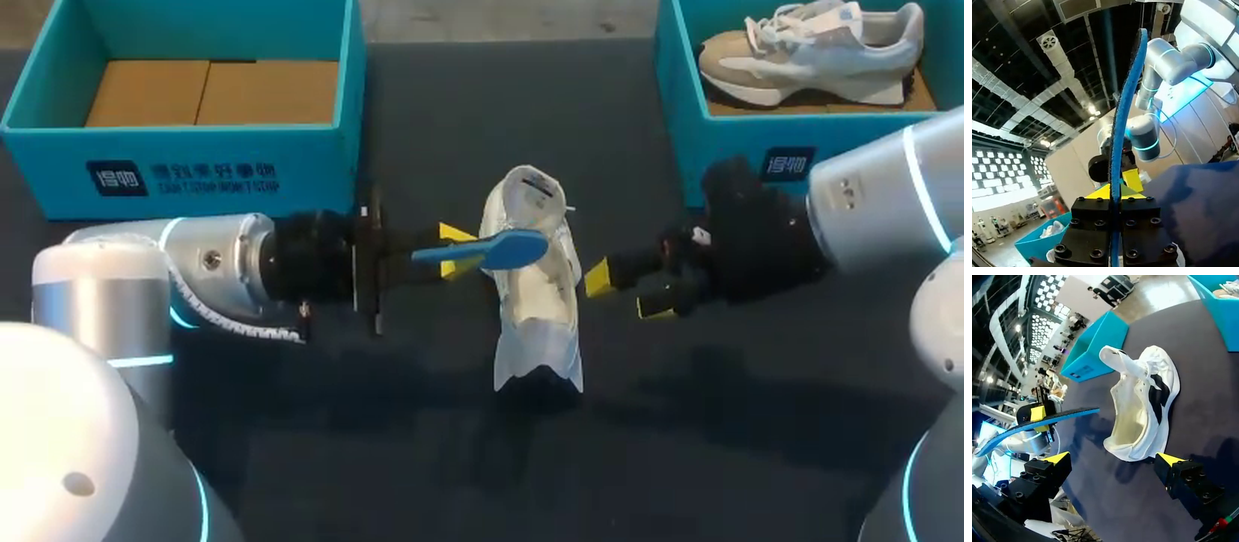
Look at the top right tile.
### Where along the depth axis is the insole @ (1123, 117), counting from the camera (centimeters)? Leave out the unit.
8

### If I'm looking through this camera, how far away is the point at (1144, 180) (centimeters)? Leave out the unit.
165

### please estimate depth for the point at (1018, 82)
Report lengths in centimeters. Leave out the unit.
470

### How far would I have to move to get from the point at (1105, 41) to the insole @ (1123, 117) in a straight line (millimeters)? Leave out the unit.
5934

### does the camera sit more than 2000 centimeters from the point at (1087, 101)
no

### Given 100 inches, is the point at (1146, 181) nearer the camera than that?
yes

